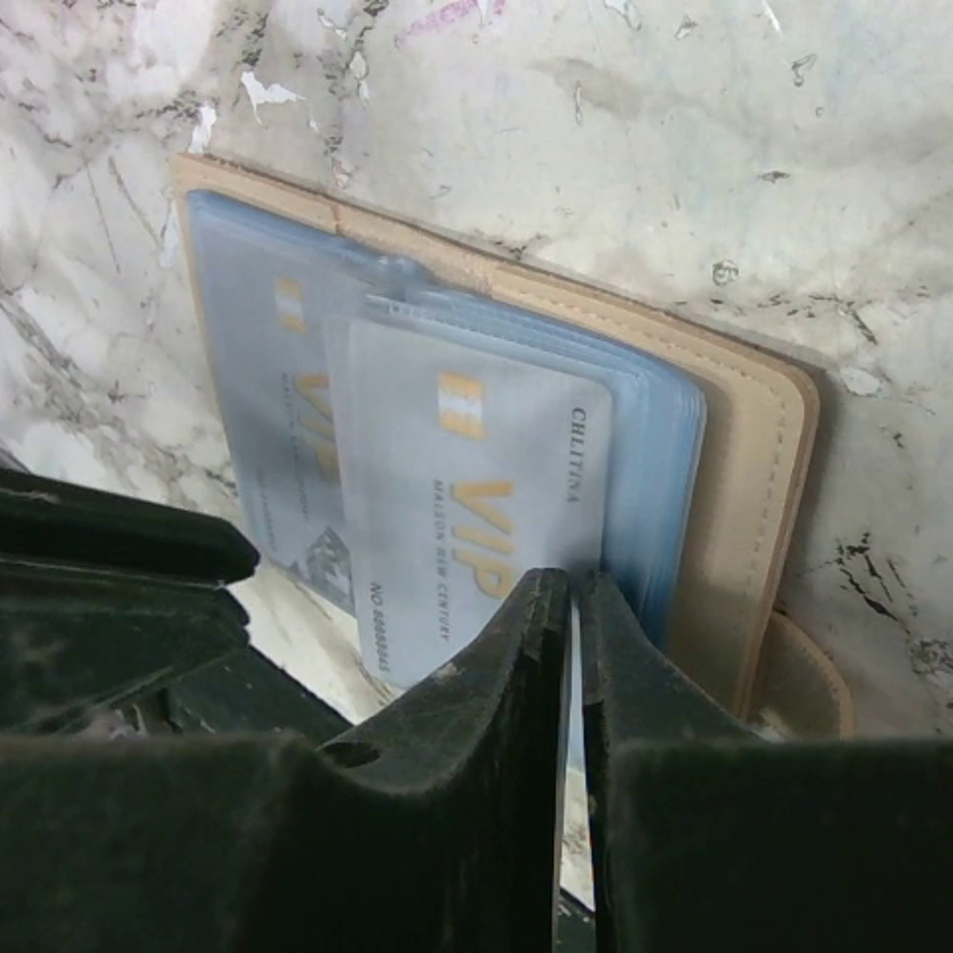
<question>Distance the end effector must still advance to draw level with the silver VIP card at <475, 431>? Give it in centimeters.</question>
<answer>2.0 cm more.</answer>
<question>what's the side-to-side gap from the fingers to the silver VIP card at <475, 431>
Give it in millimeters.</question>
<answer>17 mm to the left.</answer>
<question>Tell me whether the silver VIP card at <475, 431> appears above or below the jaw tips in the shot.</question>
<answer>The silver VIP card at <475, 431> appears above the jaw tips in the shot.</answer>
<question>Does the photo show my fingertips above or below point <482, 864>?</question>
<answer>In the photo, the fingertips are above point <482, 864>.</answer>
